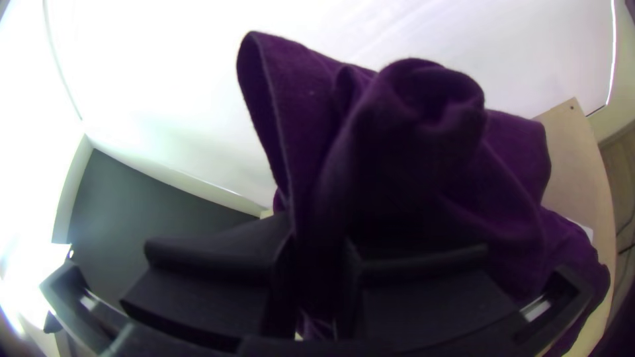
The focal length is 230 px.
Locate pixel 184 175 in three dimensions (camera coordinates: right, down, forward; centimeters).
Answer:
(-83.2, 15.0, 124.2)

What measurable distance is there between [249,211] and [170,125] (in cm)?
125.5

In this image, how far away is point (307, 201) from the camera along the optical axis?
0.070 m

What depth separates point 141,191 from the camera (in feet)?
4.541

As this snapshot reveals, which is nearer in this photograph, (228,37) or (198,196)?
(228,37)

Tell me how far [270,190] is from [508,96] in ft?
3.599

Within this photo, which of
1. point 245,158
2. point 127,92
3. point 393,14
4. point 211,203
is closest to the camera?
point 393,14

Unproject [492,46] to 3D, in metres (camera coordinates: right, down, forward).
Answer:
(0.332, -0.201, 0.303)

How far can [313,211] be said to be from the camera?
68 mm

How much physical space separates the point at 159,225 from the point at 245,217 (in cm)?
78.5

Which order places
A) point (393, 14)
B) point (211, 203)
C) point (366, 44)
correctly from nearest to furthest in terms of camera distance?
point (393, 14)
point (366, 44)
point (211, 203)

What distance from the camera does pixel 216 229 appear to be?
1693mm

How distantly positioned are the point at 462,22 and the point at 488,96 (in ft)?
0.686

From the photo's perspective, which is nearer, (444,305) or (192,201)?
(444,305)

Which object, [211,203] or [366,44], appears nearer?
[366,44]

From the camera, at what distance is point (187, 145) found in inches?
33.39

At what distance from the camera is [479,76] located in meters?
0.371

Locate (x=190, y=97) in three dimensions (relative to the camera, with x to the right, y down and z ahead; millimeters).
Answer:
(-369, -157, 572)

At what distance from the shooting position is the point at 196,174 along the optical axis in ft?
3.843

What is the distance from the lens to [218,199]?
5.447 ft

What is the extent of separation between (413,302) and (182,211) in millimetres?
1950

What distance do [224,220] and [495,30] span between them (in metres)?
2.045

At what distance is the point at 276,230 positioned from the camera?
6.3cm
